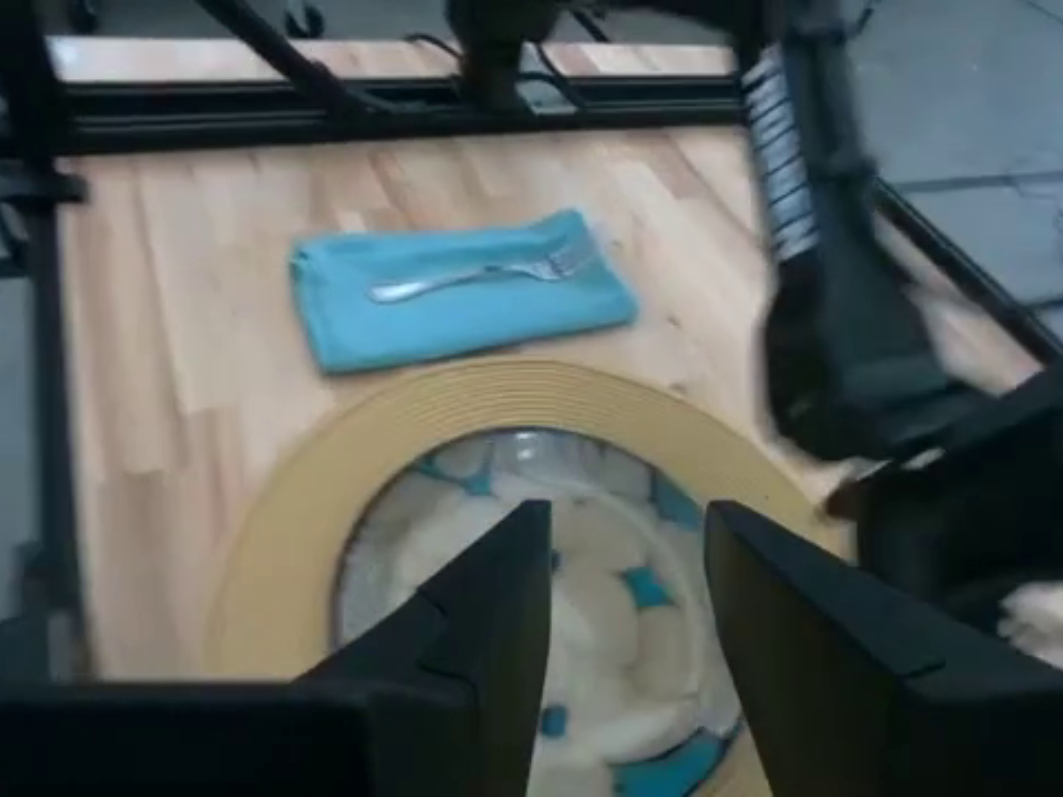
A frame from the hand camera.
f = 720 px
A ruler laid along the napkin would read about 23.6 centimeters.
